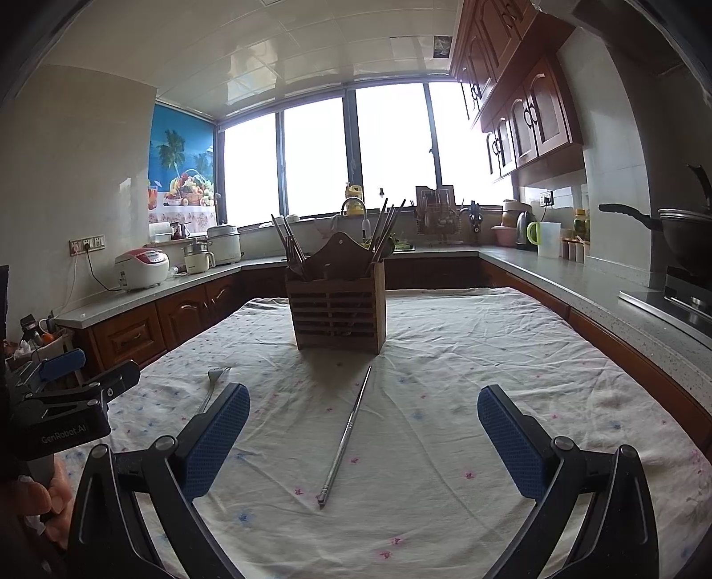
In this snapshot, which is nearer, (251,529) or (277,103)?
(251,529)

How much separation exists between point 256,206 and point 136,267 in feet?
4.83

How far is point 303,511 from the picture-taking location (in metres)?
0.16

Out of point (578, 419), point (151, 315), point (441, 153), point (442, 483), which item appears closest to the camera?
point (442, 483)

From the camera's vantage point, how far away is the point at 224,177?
7.387 feet

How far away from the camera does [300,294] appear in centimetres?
42.9

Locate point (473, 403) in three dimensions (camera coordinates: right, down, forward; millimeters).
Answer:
(122, 107, 269)

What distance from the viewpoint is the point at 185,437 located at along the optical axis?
6.5 centimetres

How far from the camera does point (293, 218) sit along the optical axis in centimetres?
212.7

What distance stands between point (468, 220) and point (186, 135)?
2425mm

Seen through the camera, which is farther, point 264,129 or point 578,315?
point 264,129

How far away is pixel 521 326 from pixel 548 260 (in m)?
0.68

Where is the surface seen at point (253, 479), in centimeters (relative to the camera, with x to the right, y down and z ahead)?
(-9.2, 14.7, 18.6)

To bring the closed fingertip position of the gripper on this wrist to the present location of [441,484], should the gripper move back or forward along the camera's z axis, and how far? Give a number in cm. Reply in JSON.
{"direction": "forward", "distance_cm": 4.4}

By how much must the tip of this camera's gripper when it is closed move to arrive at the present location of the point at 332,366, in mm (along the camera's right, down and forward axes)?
(-43, 51, 255)

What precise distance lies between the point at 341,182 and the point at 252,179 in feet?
2.85

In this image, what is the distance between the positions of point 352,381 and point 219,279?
1391mm

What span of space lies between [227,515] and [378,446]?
0.15 m

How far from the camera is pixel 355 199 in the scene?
1.78m

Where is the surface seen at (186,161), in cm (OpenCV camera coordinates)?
(-151.1, -124.3, 176.7)

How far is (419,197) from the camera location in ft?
5.76

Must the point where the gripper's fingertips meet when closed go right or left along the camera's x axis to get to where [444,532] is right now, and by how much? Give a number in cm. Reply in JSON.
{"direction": "right", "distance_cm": 5.4}

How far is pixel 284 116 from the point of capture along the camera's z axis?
2.03m

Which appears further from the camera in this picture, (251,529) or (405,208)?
(405,208)

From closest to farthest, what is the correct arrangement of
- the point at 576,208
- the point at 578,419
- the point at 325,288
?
the point at 578,419, the point at 325,288, the point at 576,208

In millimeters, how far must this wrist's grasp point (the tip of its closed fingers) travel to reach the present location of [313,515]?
123

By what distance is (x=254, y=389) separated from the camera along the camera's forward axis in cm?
33.0
